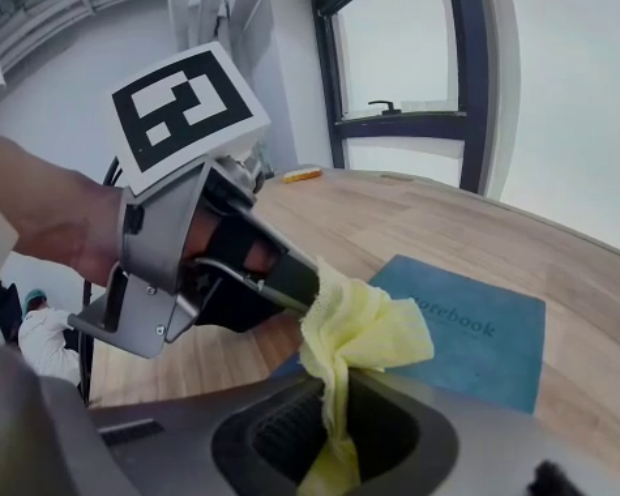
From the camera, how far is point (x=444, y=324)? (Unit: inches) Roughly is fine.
In this image, the depth of point (x=444, y=324) is roughly 4 inches.

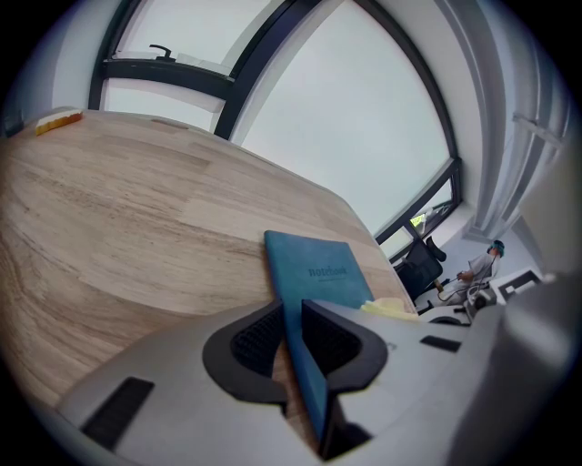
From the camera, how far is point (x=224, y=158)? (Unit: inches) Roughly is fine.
In this image, the depth of point (x=224, y=158) is roughly 10 inches.

